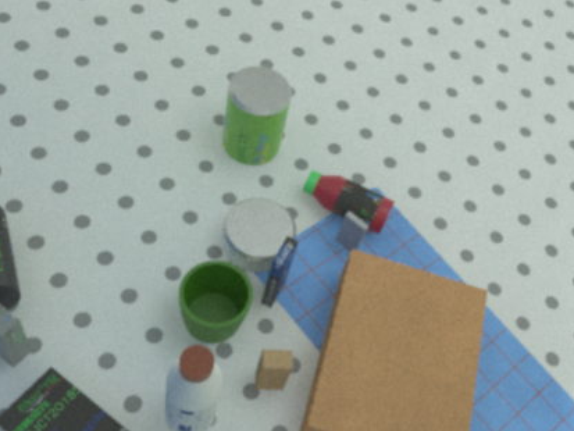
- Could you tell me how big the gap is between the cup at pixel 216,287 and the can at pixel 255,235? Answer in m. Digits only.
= 0.031
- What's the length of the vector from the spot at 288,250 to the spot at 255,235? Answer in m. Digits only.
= 0.095
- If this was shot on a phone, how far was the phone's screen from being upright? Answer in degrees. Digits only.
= 58
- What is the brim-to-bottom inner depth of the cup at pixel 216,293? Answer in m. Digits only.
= 0.059
